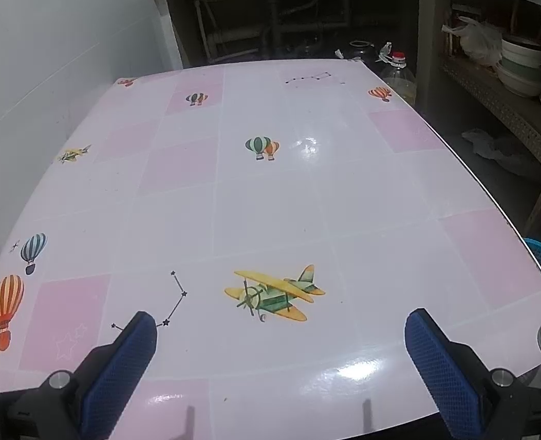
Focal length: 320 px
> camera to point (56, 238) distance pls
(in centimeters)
approx. 29.9cm
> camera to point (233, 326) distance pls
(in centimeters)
approx. 20.7cm
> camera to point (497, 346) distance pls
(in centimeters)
approx. 16.0cm
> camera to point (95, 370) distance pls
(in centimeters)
approx. 7.1cm
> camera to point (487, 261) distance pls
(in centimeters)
approx. 20.8cm
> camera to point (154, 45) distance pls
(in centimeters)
approx. 99.1cm
